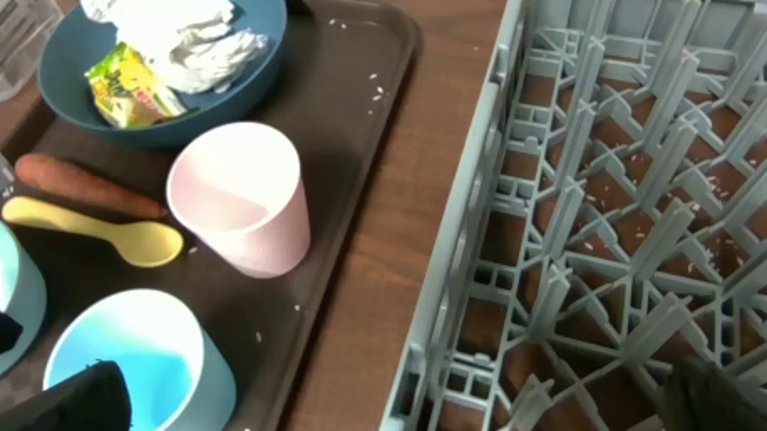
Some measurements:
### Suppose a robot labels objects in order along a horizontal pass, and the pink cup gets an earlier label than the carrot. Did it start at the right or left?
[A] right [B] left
A

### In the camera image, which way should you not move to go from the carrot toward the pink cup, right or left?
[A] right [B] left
B

